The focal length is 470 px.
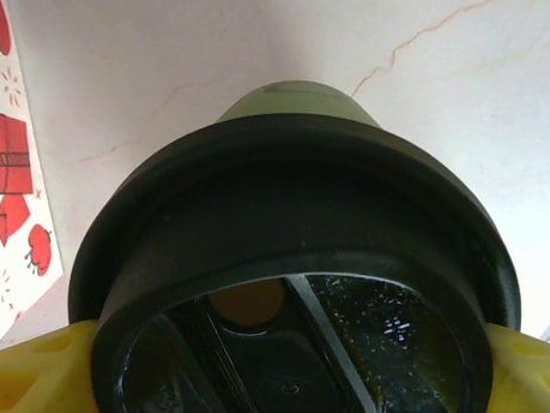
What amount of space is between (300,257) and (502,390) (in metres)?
0.041

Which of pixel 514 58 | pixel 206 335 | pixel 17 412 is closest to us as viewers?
pixel 17 412

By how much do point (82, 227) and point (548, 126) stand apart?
12.75 inches

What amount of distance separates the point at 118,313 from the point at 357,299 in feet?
0.128

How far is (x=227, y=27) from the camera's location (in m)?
0.285

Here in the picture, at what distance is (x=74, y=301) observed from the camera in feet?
0.315

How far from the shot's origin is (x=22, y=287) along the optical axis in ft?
0.978

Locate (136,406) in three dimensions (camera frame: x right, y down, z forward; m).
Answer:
(-0.025, 0.035, 0.085)

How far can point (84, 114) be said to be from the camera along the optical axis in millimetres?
309

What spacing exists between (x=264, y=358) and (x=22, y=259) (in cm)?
25.8

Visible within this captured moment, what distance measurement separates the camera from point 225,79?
296mm

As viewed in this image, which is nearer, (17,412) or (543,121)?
(17,412)

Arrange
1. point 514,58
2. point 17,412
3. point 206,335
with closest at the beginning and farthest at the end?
point 17,412
point 206,335
point 514,58

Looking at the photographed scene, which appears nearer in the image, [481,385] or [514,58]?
[481,385]

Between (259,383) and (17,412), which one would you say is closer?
(17,412)

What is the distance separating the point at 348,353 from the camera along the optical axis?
8.6cm

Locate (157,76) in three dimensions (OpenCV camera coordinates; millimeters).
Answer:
(-75, -83, 298)

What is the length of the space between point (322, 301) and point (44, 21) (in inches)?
11.36

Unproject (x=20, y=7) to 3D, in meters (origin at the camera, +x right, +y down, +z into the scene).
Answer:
(-0.158, -0.123, 0.287)

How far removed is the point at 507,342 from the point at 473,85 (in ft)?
0.802

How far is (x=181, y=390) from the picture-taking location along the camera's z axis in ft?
0.284

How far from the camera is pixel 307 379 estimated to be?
0.092 m

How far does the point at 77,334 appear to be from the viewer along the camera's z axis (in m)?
0.086
